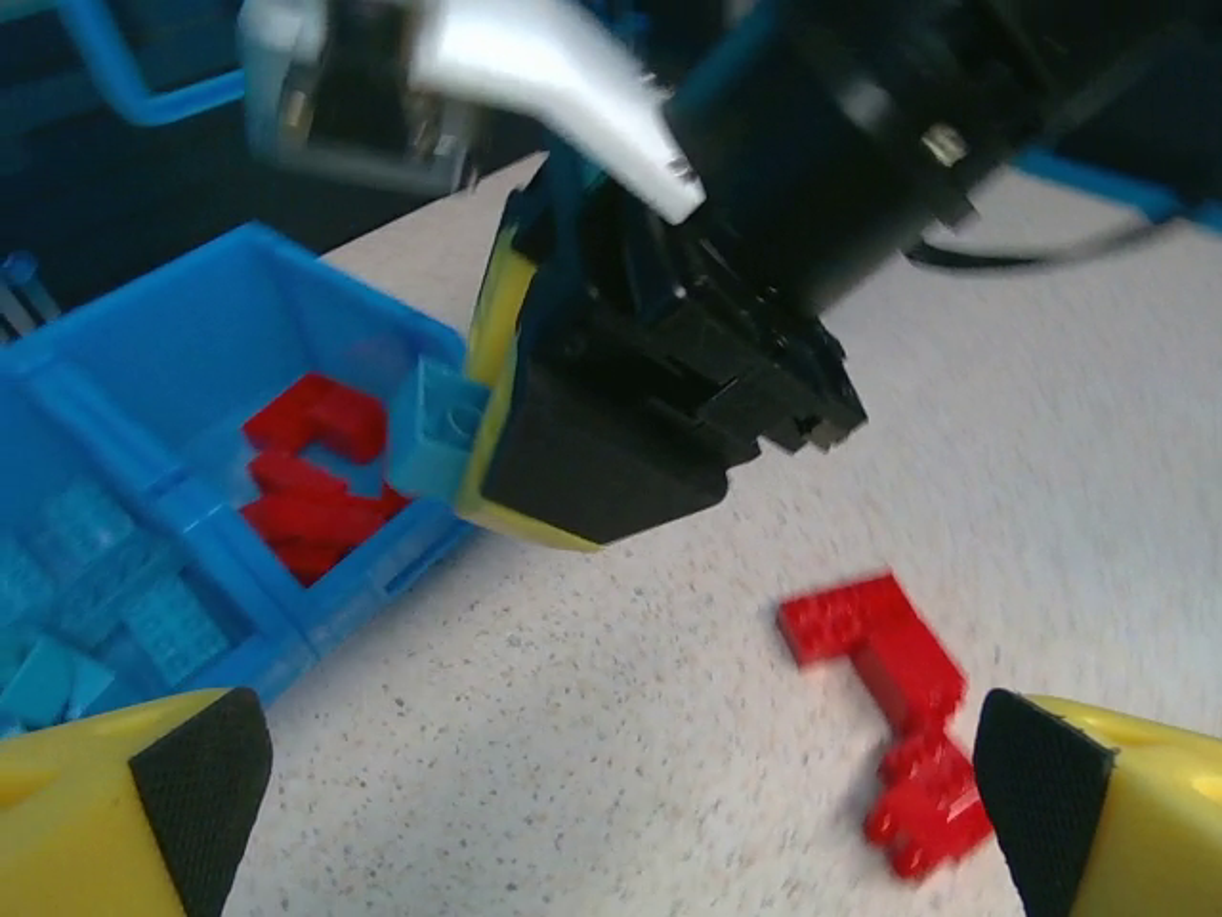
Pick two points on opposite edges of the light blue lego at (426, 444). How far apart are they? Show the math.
Actual size ≈ 3.4 cm
Endpoints: (411, 491), (451, 368)
Size in pixels = √((451 - 411)² + (491 - 368)²) = 129 px
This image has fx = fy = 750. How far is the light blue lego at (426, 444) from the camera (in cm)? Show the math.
Depth = focal length · actual size / size in pixels = 750 · 3.4 / 129 = 19.8 cm
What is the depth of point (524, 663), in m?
0.383
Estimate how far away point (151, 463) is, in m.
0.338
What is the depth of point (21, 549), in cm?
42.6
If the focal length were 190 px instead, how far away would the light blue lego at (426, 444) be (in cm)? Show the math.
Depth = focal length · actual size / size in pixels = 190 · 3.4 / 129 = 5.0 cm
